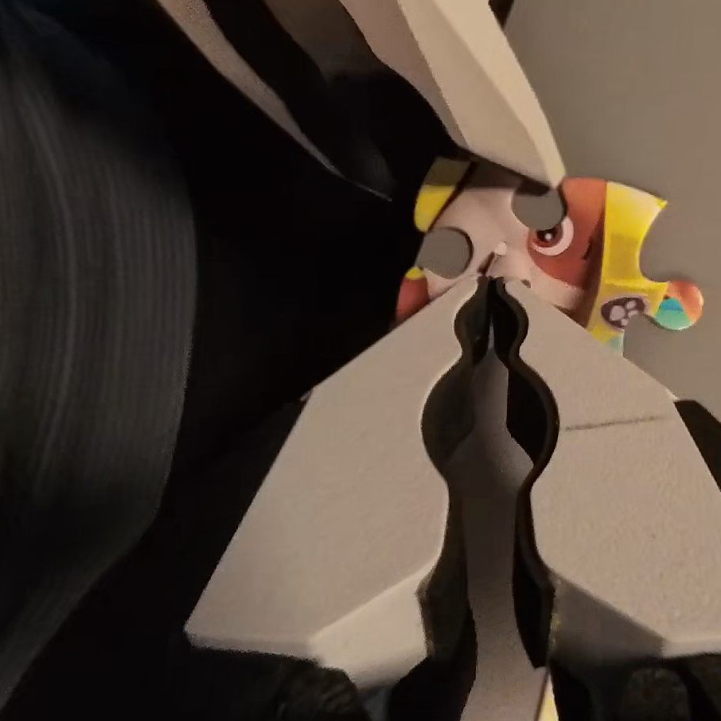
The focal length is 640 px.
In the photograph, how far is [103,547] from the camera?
0.750 ft

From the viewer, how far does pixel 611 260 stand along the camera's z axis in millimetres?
142

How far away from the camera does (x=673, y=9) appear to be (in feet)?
0.454

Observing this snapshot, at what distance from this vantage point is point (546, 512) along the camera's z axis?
0.076 meters

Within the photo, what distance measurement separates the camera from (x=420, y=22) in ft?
0.393

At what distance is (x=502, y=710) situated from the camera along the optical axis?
15.3cm

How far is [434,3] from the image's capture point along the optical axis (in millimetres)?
117
